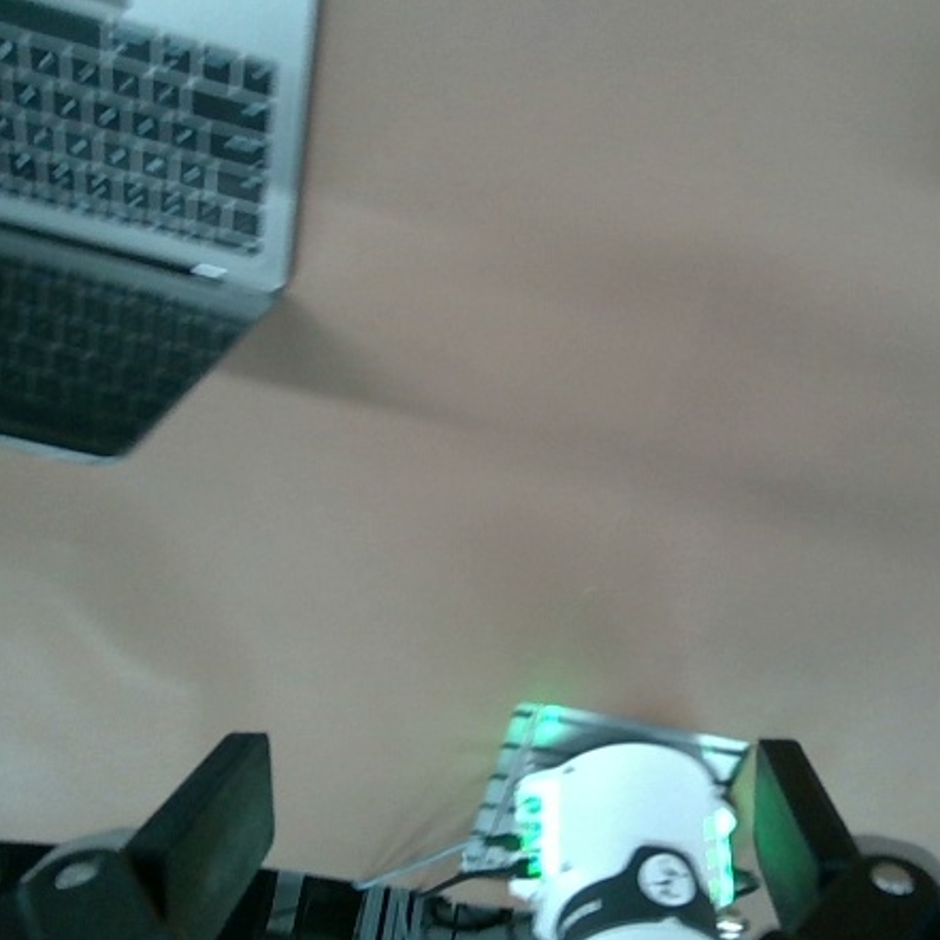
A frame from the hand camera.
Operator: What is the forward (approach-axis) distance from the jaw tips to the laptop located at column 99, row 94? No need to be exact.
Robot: 11 in
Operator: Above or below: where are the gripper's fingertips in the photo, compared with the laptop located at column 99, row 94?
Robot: below
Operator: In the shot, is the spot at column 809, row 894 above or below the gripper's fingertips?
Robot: below
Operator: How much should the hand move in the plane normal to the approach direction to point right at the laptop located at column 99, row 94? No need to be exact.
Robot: 9 in left and 8 in up
